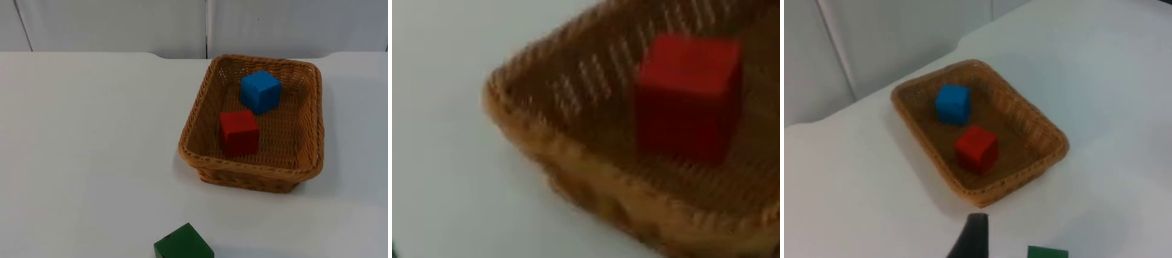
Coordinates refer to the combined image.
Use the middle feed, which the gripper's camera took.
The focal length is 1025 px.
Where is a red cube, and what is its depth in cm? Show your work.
Pixel: (689, 93)
Opposite edges: (682, 160), (691, 37)
Span in pixels = sqrt((691 - 682)^2 + (160 - 37)^2) = 123 px
True span: about 6.7 cm
Depth = focal length * true span / span in pixels = 1025 * 6.7 / 123 = 55.8 cm
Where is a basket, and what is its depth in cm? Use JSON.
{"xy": [578, 162], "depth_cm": 49.7}
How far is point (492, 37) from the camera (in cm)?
68.2
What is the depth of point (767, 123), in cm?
59.6
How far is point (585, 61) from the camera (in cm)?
58.2
